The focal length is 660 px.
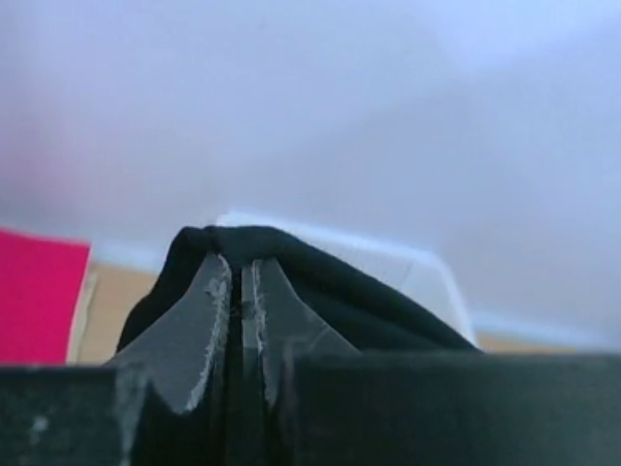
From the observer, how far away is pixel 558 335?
1099 millimetres

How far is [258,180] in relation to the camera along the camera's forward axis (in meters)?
0.849

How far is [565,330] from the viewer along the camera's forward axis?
1096mm

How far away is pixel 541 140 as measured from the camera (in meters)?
0.836

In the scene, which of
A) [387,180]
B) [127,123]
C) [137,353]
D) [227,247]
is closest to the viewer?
[137,353]

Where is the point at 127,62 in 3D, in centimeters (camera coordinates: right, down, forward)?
(-20.9, -19.5, 72.0)

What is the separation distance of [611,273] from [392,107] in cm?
46.3

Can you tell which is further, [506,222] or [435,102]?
[506,222]

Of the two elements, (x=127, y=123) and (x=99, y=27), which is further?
(x=127, y=123)

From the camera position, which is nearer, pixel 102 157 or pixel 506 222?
pixel 102 157

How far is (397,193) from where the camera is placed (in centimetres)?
87.8

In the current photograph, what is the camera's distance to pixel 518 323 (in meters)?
1.076

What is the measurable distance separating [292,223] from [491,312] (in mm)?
367

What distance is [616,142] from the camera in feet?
2.776

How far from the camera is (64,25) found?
26.92 inches

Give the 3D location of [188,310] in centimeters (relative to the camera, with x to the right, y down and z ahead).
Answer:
(-1.9, 1.2, 10.3)

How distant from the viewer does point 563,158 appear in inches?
33.75

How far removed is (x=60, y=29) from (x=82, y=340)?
372 mm

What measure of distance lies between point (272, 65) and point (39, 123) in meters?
0.295

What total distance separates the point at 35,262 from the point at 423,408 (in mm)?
847

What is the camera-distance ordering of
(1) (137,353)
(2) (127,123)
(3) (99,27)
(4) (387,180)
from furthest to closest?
(4) (387,180) → (2) (127,123) → (3) (99,27) → (1) (137,353)

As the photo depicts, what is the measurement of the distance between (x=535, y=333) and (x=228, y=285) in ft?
3.445

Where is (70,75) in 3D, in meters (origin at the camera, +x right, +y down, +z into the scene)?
(-0.278, -0.182, 0.725)
